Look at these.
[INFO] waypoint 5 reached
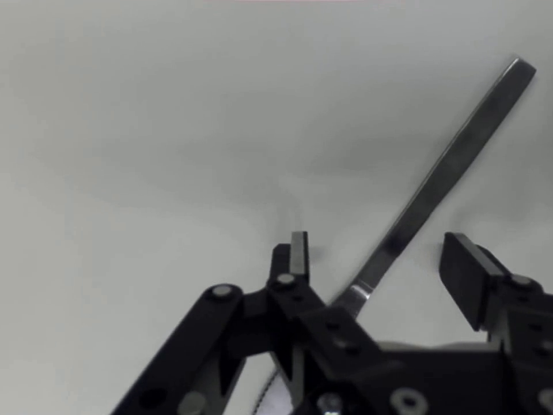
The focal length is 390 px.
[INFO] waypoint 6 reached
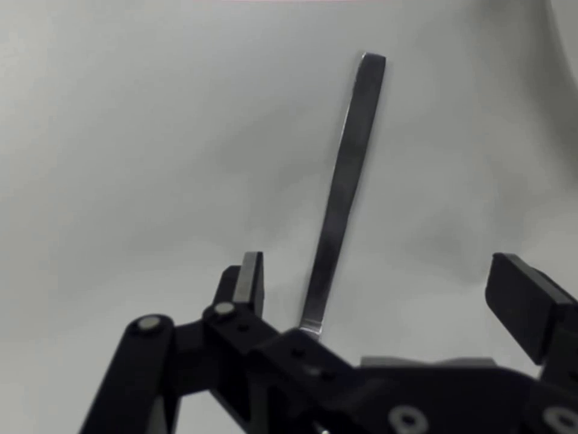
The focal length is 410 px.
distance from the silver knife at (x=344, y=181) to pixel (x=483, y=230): 5.8cm.
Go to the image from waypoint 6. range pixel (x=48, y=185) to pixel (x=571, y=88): 21.8cm.
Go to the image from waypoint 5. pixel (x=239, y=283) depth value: 17.3cm.
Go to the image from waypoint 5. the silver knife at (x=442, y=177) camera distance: 16.1cm.
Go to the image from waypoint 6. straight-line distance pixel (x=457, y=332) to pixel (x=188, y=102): 14.5cm.
